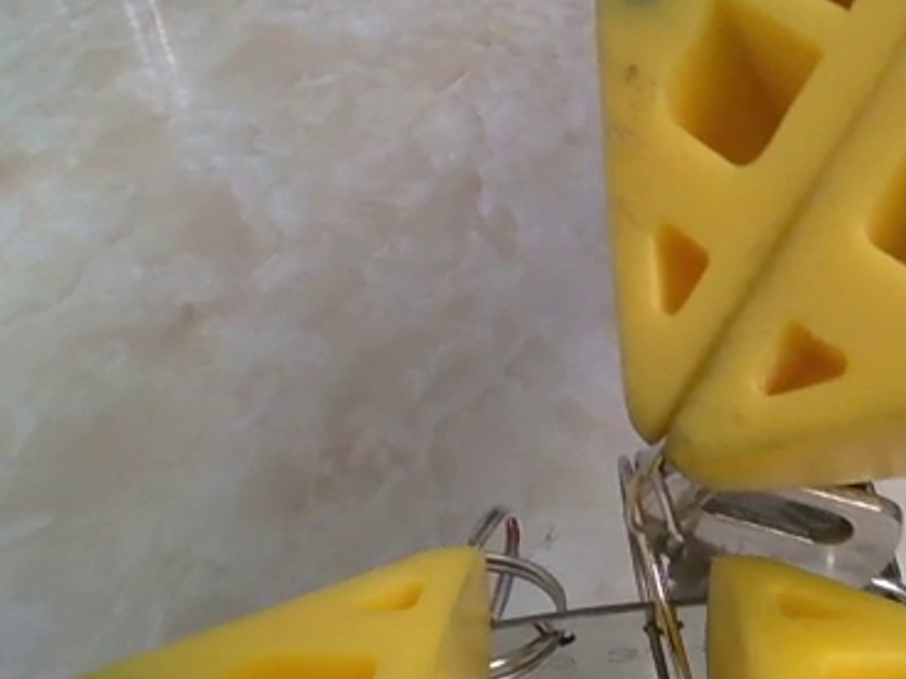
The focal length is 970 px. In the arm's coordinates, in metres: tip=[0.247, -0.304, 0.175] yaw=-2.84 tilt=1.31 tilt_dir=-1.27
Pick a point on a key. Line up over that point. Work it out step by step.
Key: at (572, 653)
Going straight down, the gripper lands at: (600, 599)
Error right in the image ≈ -0.002 m
Error up in the image ≈ 0.003 m
Image right, in the arm's axes = (cos(yaw), sin(yaw)) = (cos(-2.84), sin(-2.84)) = (-0.955, -0.297)
Image up, in the arm's axes = (-sin(yaw), cos(yaw)) = (0.297, -0.955)
Move = error right · image right + error up · image up = -0.002 · (-0.955, -0.297) + 0.003 · (0.297, -0.955) = (0.003, -0.002) m
Goal = tip + move = (0.247, -0.304) + (0.003, -0.002) = (0.250, -0.306) m
Length of the move = √(0.003² + (-0.002)²) = 0.004 m
Lined up already (within 0.02 m)? 0.004 < 0.02, so yes
